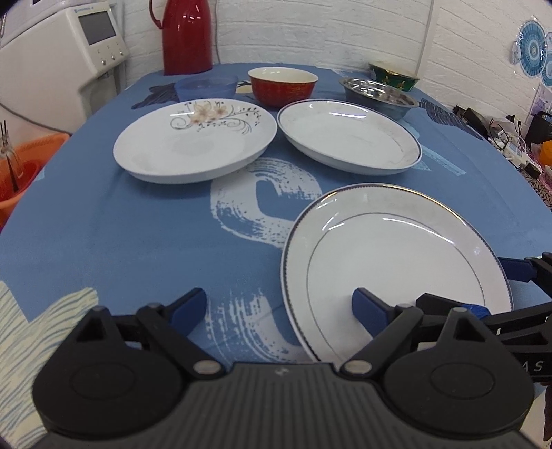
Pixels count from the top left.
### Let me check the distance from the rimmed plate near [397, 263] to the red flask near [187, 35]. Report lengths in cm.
That's roughly 67.9 cm.

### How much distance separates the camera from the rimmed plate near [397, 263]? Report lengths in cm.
Close to 18.0 cm.

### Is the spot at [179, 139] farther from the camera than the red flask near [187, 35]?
no

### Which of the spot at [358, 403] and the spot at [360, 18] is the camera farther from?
I'd go with the spot at [360, 18].

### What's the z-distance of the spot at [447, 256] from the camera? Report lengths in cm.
Roughly 18.4 cm.

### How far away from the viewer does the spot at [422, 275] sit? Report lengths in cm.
17.4 cm.

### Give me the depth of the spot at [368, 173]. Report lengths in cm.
It's 23.7 cm away.

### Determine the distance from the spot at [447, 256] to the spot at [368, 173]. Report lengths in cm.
Around 10.9 cm, point to point.

